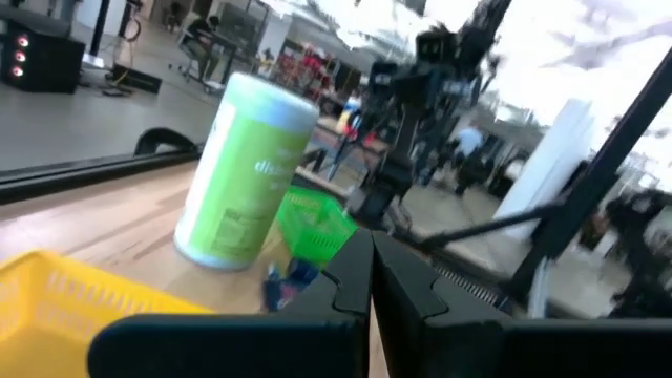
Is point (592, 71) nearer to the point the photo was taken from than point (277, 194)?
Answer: nope
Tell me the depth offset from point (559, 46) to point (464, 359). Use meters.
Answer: about -4.17 m
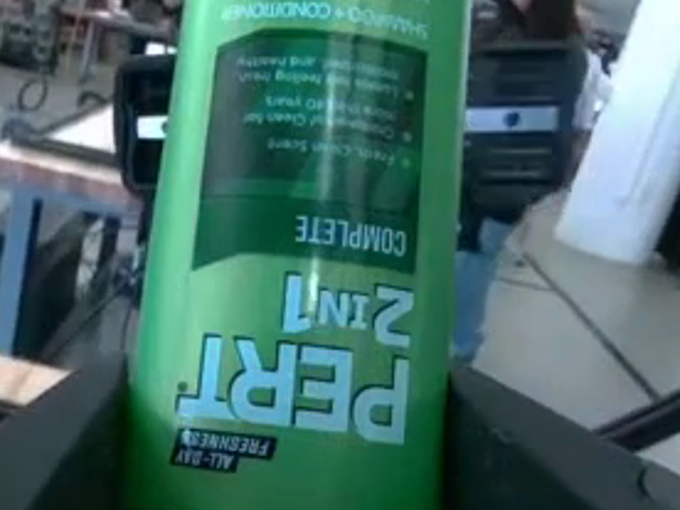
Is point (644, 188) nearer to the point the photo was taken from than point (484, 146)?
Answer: nope
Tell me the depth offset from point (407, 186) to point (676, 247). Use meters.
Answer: about 5.31 m
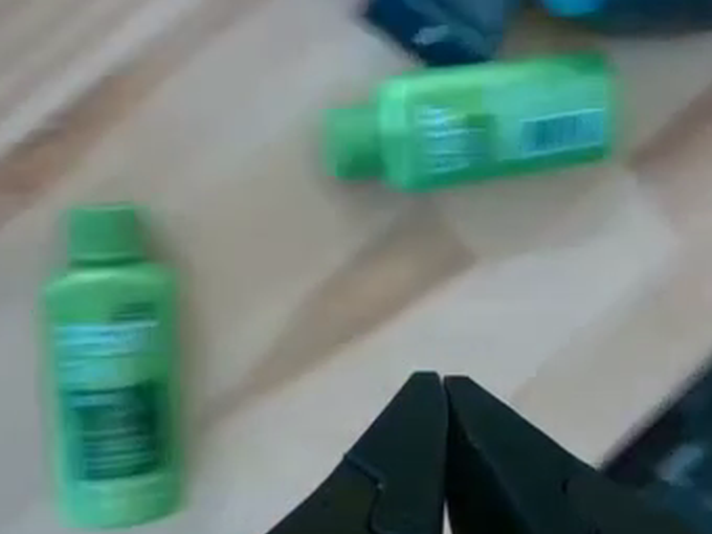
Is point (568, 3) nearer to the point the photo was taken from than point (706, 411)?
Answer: yep
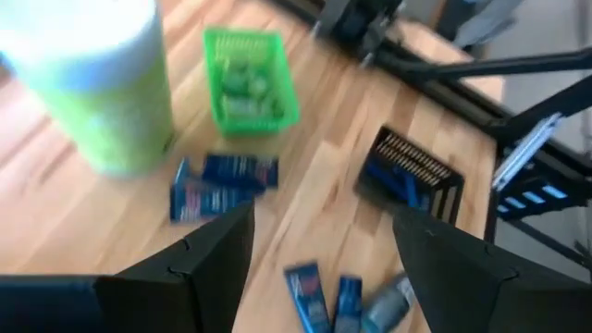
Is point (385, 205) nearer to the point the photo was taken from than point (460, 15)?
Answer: yep
